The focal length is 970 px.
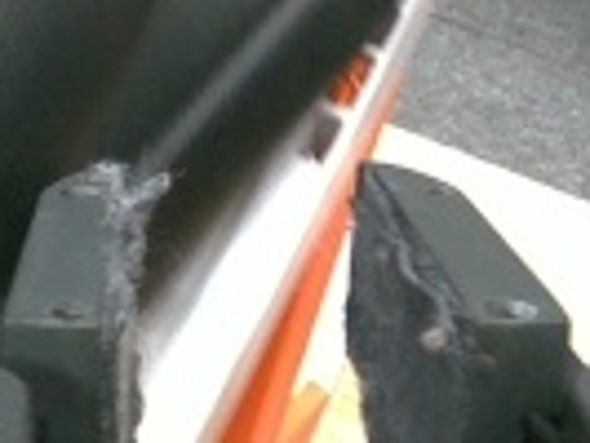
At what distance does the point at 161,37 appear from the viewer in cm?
13.4

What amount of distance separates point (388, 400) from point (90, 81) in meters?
0.056

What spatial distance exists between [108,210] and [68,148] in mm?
28

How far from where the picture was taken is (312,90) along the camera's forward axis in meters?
0.147

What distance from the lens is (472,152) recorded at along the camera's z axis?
118.7cm

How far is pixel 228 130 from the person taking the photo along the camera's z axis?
0.444 feet

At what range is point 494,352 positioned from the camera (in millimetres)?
77

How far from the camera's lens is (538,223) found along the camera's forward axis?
1.167 feet

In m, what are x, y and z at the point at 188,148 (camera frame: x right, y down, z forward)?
(-0.015, -0.010, 0.131)

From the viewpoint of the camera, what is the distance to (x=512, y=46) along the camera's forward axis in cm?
128.2

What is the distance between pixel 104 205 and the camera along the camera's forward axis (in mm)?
89

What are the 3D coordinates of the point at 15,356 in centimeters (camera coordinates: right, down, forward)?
(-2.1, 1.0, 7.2)

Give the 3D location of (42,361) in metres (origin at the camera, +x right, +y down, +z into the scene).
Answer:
(-0.019, 0.011, 0.072)

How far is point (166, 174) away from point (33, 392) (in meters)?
0.057

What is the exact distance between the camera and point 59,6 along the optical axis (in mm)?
116
